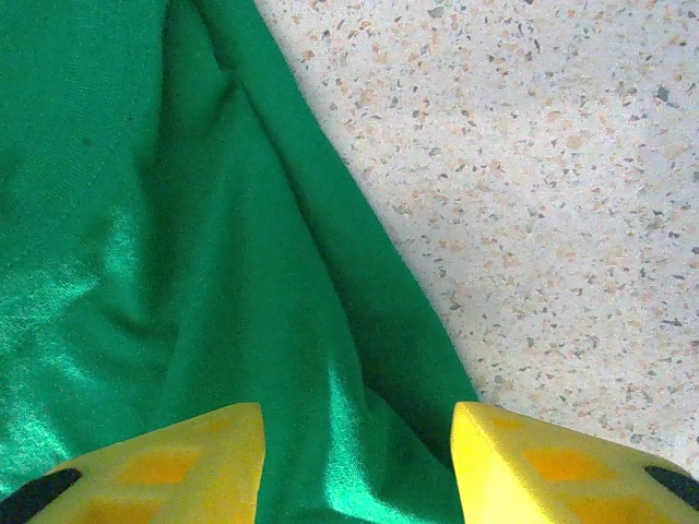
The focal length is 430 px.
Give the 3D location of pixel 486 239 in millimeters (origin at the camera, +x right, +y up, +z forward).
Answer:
(43, 9, 136)

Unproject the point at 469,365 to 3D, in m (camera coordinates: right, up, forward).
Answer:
(0.039, -0.032, 0.139)

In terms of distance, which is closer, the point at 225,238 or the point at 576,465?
the point at 576,465

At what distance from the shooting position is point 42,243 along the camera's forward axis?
0.495 ft

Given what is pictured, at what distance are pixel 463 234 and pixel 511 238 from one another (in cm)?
1.5

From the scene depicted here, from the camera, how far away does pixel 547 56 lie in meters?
0.129

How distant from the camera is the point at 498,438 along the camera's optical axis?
0.073 meters

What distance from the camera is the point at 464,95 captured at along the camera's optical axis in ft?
0.438

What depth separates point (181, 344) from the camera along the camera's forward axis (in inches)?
5.53

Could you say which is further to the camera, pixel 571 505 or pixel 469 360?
pixel 469 360

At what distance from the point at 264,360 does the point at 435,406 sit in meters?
0.057

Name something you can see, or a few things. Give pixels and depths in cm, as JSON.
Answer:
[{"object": "cloth", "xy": [164, 218], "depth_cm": 14.6}]

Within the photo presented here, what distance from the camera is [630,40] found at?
125 millimetres

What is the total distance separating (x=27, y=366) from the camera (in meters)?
0.157

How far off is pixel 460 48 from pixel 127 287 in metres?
0.134

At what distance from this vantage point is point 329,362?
0.138m

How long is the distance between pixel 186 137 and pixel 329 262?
0.066 meters
